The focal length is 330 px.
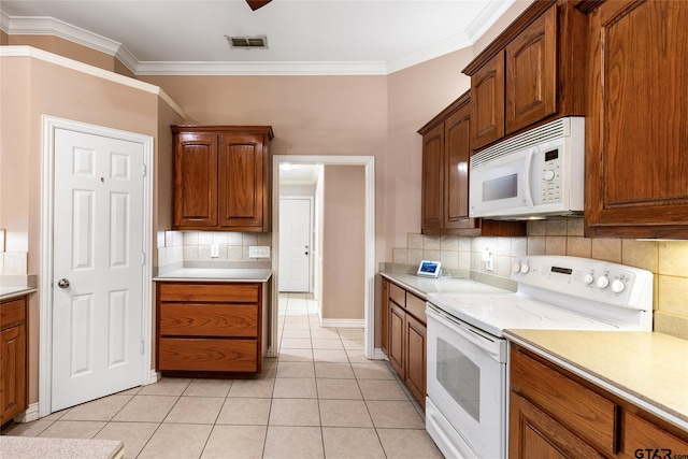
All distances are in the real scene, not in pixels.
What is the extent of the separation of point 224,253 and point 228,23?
6.78ft

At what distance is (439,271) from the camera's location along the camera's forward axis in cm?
289

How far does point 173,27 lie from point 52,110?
3.84 ft

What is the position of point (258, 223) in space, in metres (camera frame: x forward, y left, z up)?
(3.08, 0.79, 0.06)

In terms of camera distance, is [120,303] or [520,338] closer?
[520,338]

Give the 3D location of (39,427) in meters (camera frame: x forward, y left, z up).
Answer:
(2.13, 1.96, -1.27)

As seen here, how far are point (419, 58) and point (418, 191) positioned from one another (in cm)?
127

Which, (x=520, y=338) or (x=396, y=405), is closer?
(x=520, y=338)

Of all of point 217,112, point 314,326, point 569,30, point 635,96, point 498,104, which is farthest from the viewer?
point 314,326

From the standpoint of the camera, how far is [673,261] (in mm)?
1297

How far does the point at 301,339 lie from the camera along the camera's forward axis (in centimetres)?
399

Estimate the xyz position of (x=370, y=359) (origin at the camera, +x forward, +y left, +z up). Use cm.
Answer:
(334, -27, -131)

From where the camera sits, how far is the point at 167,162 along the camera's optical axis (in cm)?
298

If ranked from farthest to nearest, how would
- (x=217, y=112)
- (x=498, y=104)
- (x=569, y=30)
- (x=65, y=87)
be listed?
1. (x=217, y=112)
2. (x=65, y=87)
3. (x=498, y=104)
4. (x=569, y=30)

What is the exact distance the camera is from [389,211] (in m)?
3.38

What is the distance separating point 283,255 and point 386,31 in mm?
5055

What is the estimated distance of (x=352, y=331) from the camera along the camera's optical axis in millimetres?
4355

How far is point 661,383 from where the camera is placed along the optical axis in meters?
0.88

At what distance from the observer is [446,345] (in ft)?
6.00

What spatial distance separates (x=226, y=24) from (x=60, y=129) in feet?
4.89

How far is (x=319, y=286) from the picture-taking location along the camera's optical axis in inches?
205

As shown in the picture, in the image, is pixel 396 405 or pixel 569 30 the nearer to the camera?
pixel 569 30

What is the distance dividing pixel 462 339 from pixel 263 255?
7.42 feet
